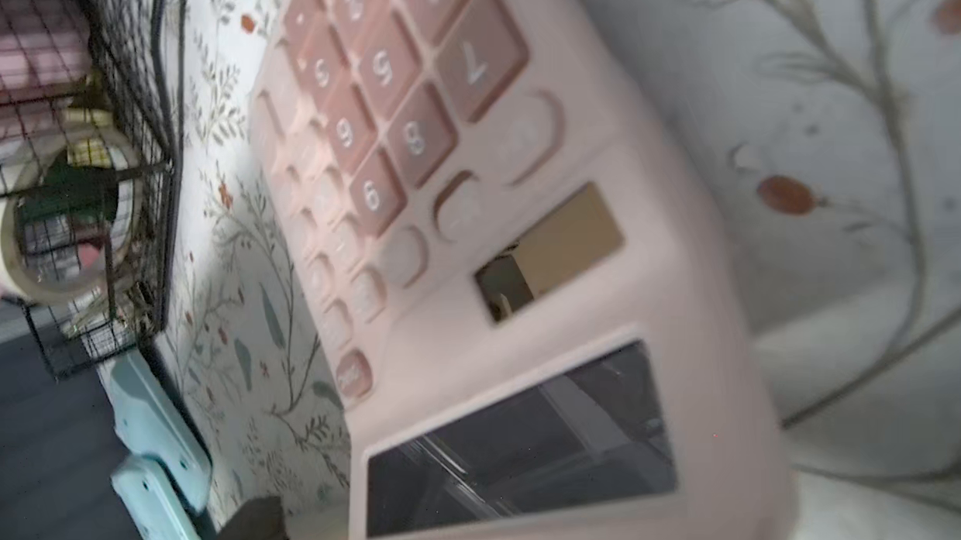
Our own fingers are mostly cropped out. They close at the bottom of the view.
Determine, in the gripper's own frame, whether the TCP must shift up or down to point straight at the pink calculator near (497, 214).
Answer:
up
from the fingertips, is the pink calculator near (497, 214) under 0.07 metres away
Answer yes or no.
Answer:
yes
